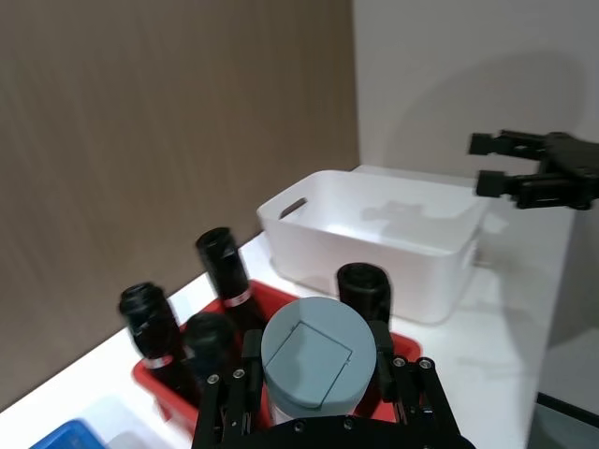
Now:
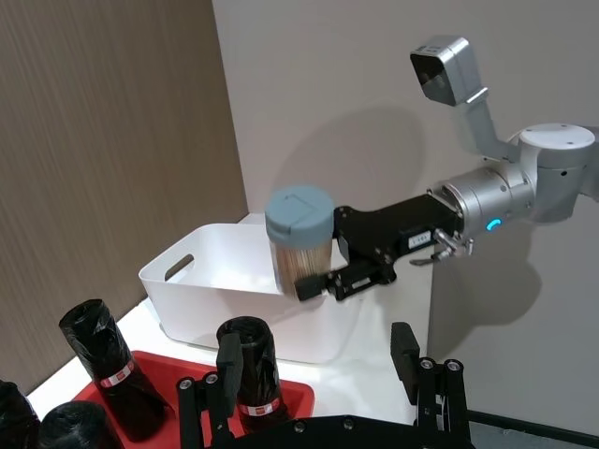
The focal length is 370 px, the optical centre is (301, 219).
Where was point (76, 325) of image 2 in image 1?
[209, 247]
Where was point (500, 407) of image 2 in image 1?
out of view
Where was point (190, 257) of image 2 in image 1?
[303, 201]
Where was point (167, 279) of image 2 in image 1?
[280, 218]
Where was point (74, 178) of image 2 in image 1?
[208, 114]
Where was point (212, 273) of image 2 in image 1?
[324, 218]
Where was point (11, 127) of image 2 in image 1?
[161, 64]
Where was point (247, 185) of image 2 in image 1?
[362, 135]
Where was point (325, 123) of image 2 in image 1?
[458, 69]
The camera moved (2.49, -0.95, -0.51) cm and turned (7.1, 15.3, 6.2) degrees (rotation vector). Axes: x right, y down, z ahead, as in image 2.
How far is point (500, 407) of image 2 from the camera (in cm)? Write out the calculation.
Match in image 1: out of view, so can't triangulate
Estimated depth ≈ 102.5 cm
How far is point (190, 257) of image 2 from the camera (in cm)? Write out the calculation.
Match in image 1: (303, 201)
Lens distortion: small
Corrected for the turn = (303, 201) rotated by (-7.1, -15.3, -6.2) degrees = (202, 253)
Disparity in x = 202 - 190 = 12 px
Pixels from centre = 202 - 301 = -99 px
Depth = (focal length * move right - pixels from centre * move ahead) / disparity = (370 * 2.49 - (-99) * (-0.51)) / 12 = (921.3 - 50.49) / 12 = 870.81 / 12 = 72.6 cm
